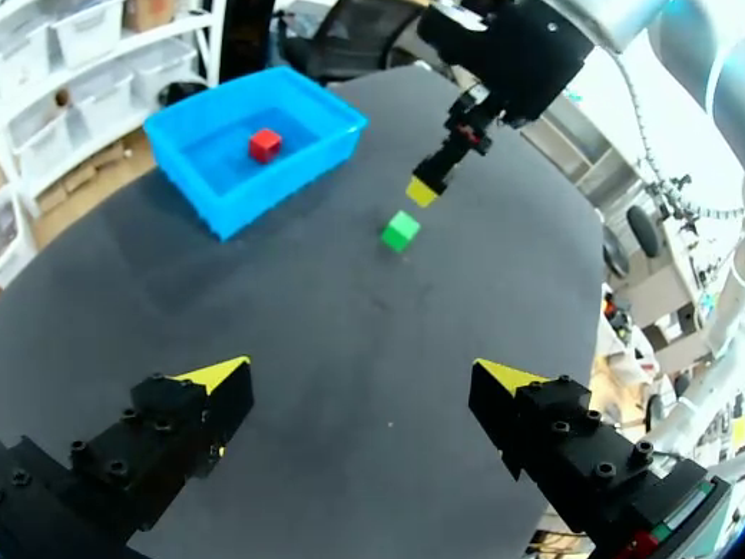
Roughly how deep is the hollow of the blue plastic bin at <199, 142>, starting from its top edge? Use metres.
approximately 0.07 m

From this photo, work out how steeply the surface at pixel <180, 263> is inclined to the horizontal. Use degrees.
approximately 0°

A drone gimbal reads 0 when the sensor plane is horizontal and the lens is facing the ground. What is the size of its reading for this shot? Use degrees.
approximately 33°

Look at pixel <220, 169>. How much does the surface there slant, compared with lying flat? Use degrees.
approximately 3°

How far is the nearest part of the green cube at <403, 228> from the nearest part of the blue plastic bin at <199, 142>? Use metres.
approximately 0.10 m

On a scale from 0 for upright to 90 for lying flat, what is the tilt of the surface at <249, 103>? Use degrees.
approximately 4°

